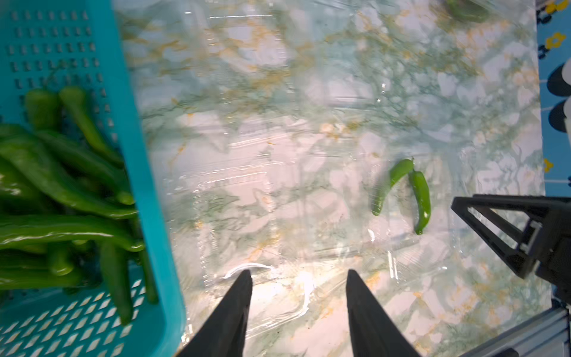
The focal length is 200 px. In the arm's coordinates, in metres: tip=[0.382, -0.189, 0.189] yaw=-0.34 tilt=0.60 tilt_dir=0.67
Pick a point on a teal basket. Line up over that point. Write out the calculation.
Teal basket: pixel (56, 326)
Where the gripper would land: (248, 214)
Offset right in the image ≈ -0.170 m
Offset up in the image ≈ -0.076 m
Image right, in the arm's axes = (cos(yaw), sin(yaw)) = (cos(-0.34), sin(-0.34)) = (0.943, -0.333)
Image up, in the arm's axes = (-sin(yaw), cos(yaw)) = (0.333, 0.943)
Move = offset right × image right + offset up × image up = -0.170 × (0.943, -0.333) + (-0.076) × (0.333, 0.943) = (-0.186, -0.015) m
Target = tip + move = (0.382, -0.189) + (-0.186, -0.015) = (0.196, -0.204) m
Length of the move = √((-0.186)² + (-0.015)²) = 0.187 m
Lined up to begin with (within 0.02 m)? 0.187 ≥ 0.02, so no
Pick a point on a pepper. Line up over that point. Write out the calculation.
Pepper: pixel (74, 97)
Where the gripper would land: (248, 214)
Offset right in the image ≈ -0.165 m
Offset up in the image ≈ 0.118 m
Image right, in the arm's axes = (cos(yaw), sin(yaw)) = (cos(-0.34), sin(-0.34)) = (0.943, -0.333)
Image up, in the arm's axes = (-sin(yaw), cos(yaw)) = (0.333, 0.943)
Move = offset right × image right + offset up × image up = -0.165 × (0.943, -0.333) + 0.118 × (0.333, 0.943) = (-0.116, 0.166) m
Target = tip + move = (0.382, -0.189) + (-0.116, 0.166) = (0.266, -0.023) m
Length of the move = √((-0.116)² + 0.166²) = 0.203 m
Lined up to begin with (within 0.02 m)? 0.203 ≥ 0.02, so no
